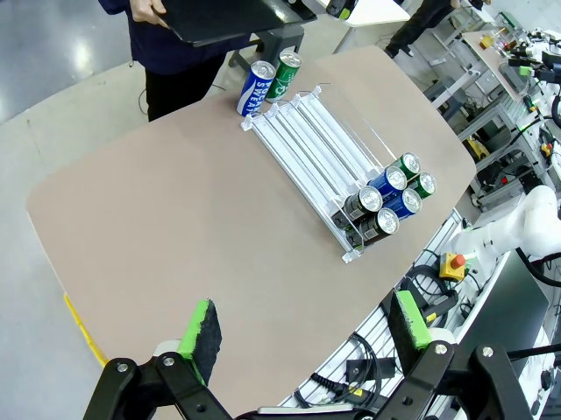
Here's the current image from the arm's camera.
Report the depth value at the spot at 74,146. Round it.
140 cm
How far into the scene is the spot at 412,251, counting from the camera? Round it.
73 cm
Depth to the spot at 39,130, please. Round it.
135 cm
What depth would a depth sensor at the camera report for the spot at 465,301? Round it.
93 cm
